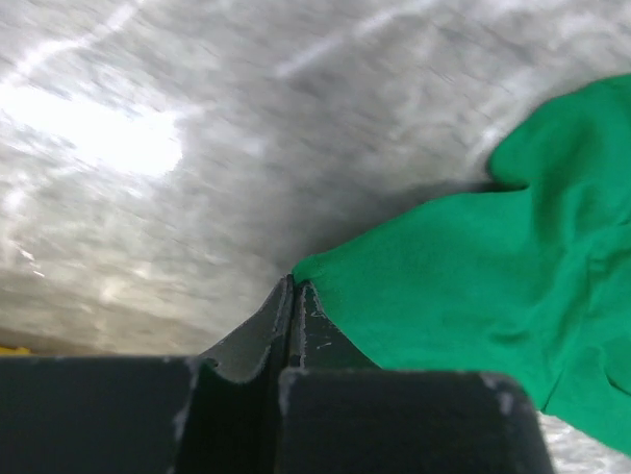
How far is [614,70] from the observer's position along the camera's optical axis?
0.156 meters

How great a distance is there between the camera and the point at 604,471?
12.15 inches

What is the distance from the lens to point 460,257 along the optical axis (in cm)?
17.2

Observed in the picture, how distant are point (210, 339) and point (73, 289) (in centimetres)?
6.0

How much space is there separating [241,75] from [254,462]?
0.380 ft

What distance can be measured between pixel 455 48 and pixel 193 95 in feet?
0.303

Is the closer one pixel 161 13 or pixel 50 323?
pixel 161 13

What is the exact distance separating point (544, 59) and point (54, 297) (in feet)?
0.690

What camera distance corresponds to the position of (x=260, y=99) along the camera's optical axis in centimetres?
14.0

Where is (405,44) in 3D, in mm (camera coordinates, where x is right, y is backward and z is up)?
(31, -139, 66)

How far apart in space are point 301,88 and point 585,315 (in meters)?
0.173

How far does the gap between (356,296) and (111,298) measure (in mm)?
101

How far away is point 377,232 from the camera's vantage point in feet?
0.535

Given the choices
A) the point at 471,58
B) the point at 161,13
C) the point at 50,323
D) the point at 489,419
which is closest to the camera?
the point at 489,419

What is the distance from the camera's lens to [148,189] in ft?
0.486

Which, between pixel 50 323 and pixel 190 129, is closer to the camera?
pixel 190 129

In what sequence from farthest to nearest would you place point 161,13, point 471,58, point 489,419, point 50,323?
1. point 50,323
2. point 471,58
3. point 161,13
4. point 489,419

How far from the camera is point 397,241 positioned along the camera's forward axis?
0.165m

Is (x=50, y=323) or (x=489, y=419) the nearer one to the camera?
(x=489, y=419)

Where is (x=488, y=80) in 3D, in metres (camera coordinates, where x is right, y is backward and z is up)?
(0.064, -0.150, 0.058)

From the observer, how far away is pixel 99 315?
17.0 cm

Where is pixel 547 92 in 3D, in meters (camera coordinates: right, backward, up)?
(0.089, -0.156, 0.056)

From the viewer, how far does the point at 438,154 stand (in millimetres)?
161
